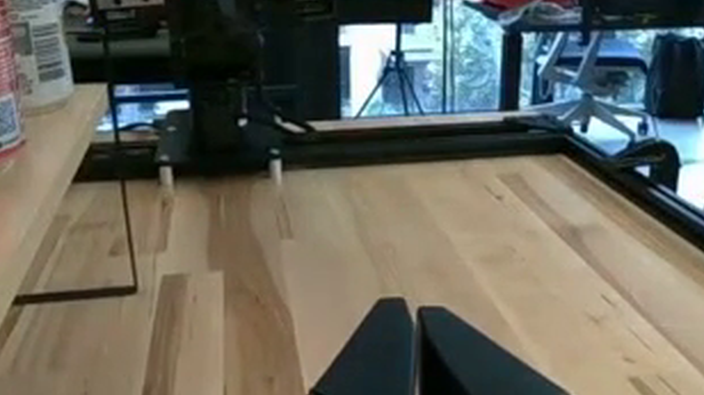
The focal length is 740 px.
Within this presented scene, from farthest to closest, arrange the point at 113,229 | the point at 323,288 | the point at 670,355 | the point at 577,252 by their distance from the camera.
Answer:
the point at 113,229 > the point at 577,252 > the point at 323,288 > the point at 670,355

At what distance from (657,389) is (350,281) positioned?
21.5 cm

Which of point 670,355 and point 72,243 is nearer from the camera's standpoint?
point 670,355

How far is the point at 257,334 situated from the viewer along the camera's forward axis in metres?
0.464

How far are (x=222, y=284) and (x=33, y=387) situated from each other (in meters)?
0.151

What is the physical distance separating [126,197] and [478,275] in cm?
32.4

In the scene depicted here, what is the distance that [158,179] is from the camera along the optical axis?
0.739 metres

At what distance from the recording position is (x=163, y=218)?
64.4cm

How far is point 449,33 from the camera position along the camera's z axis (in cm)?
309.7

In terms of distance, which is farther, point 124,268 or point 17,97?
point 124,268

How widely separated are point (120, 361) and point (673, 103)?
4.049 metres

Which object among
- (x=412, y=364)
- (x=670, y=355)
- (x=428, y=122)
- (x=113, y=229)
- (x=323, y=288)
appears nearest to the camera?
(x=412, y=364)

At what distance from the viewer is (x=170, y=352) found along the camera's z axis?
0.445 meters

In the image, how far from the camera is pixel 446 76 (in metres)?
3.161

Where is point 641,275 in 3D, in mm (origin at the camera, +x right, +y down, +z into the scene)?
(209, 56, 533)

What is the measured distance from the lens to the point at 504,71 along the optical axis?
283.2cm

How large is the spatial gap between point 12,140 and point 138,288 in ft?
0.765

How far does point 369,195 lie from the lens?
697 millimetres

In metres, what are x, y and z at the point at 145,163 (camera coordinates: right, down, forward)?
(-0.207, -0.034, 0.746)

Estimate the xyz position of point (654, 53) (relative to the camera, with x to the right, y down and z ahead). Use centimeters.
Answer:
(160.3, -76.1, 390.2)

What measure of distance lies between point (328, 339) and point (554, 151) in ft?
1.477

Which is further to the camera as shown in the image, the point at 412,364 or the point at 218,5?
the point at 218,5

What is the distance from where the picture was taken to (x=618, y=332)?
1.509 ft
